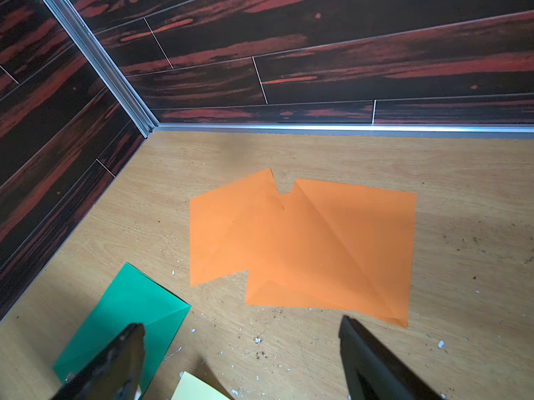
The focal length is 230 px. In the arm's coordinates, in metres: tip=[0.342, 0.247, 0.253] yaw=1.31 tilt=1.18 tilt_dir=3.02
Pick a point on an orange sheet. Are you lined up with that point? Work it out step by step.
Orange sheet: pixel (322, 240)
Going straight down, the gripper lands at: (304, 381)
Error right in the picture ~ 0.057 m
Error up in the picture ~ 0.165 m
Picture right, in the arm's axes = (cos(yaw), sin(yaw)) = (cos(1.31), sin(1.31)) = (0.258, 0.966)
Picture up, in the arm's axes = (-sin(yaw), cos(yaw)) = (-0.966, 0.258)
Move = error right * picture right + error up * picture up = 0.057 * (0.258, 0.966) + 0.165 * (-0.966, 0.258) = (-0.145, 0.098) m
Goal = tip + move = (0.342, 0.247) + (-0.145, 0.098) = (0.197, 0.345) m
Length of the move = sqrt((-0.145)**2 + 0.098**2) = 0.175 m
Lined up (within 0.02 m)? 0.175 >= 0.02, so no
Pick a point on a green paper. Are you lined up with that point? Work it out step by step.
Green paper: pixel (135, 300)
Going straight down, the gripper lands at: (304, 381)
Error right in the picture ~ -0.281 m
Error up in the picture ~ 0.114 m
Picture right, in the arm's axes = (cos(yaw), sin(yaw)) = (cos(1.31), sin(1.31)) = (0.258, 0.966)
Picture up, in the arm's axes = (-sin(yaw), cos(yaw)) = (-0.966, 0.258)
Move = error right * picture right + error up * picture up = -0.281 * (0.258, 0.966) + 0.114 * (-0.966, 0.258) = (-0.183, -0.242) m
Goal = tip + move = (0.342, 0.247) + (-0.183, -0.242) = (0.159, 0.005) m
Length of the move = sqrt((-0.183)**2 + (-0.242)**2) = 0.303 m
Lined up (within 0.02 m)? 0.303 >= 0.02, so no
